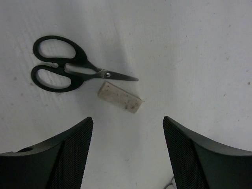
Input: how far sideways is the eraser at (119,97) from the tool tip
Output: Left: 1 centimetre.
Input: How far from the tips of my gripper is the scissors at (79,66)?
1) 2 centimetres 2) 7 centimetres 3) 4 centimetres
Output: 2
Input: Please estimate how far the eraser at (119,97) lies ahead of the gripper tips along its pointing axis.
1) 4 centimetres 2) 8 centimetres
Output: 1
